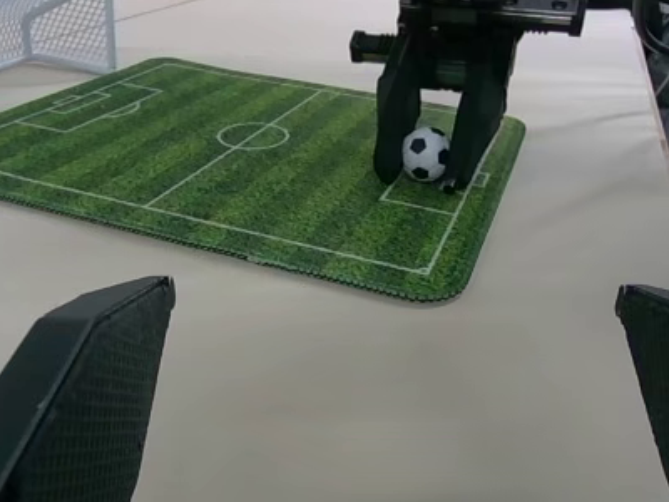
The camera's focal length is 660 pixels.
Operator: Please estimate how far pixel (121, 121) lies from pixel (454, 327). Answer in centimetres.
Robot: 20.0 centimetres
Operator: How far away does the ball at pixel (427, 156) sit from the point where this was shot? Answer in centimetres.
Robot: 26.3 centimetres
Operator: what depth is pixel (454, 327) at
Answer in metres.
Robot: 0.184 metres
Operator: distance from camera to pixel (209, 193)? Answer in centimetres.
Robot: 24.8 centimetres
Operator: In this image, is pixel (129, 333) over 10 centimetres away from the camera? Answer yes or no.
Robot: no
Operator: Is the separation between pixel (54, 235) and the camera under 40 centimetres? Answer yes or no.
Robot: yes
